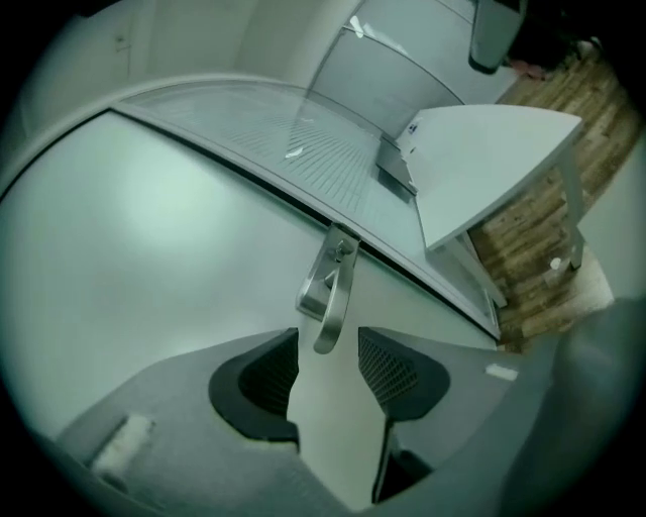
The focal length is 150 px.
If I'm looking through this camera, how far away is the surface at 332,206? (Unit: inches) A rough figure will do.
12 in.
Between the surface at 383,373 and the surface at 351,356, which is at greater depth?
The surface at 351,356.
does the surface at 212,165 sit closer to the lens than the surface at 245,136 does
Yep.
Give the depth of the surface at 367,362 relative to the camera. (Unit: inches) A rough figure will do.
4 in.
